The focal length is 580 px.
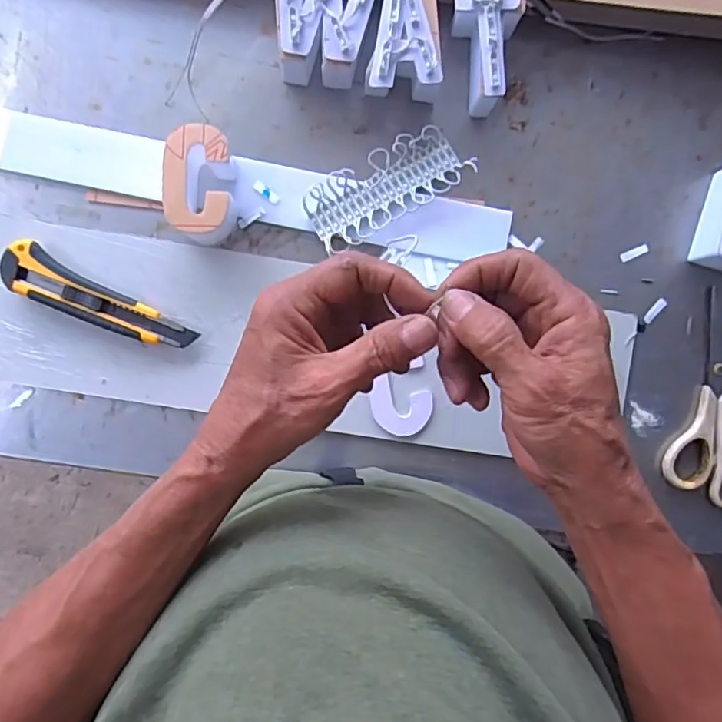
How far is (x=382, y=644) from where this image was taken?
0.259 meters

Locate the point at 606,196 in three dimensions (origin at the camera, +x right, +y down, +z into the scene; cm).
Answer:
(21.5, -14.5, 51.0)

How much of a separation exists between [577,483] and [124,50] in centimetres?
49.6

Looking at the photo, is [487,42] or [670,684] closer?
[670,684]

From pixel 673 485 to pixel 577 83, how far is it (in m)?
0.362

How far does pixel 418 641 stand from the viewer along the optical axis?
0.264 m

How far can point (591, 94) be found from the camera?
0.508m

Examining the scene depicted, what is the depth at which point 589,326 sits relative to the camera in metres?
0.278

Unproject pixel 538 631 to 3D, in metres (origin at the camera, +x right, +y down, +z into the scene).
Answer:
(0.089, 0.136, 0.291)

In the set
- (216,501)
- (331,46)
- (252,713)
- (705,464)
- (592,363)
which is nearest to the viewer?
(252,713)

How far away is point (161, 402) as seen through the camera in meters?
0.491

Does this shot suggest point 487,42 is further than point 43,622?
Yes

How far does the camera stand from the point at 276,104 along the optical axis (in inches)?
19.75

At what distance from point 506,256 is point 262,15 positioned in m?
0.354

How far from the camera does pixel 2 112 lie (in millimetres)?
489

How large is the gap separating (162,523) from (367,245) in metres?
0.286

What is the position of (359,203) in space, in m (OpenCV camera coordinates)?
(-0.001, -0.132, 0.489)

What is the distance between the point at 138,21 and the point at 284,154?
0.555 feet

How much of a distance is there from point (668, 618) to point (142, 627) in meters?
0.270

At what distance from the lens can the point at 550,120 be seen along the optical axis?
0.508 meters

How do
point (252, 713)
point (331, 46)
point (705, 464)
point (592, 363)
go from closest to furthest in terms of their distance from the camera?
point (252, 713), point (592, 363), point (331, 46), point (705, 464)

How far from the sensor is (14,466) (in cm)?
123.8
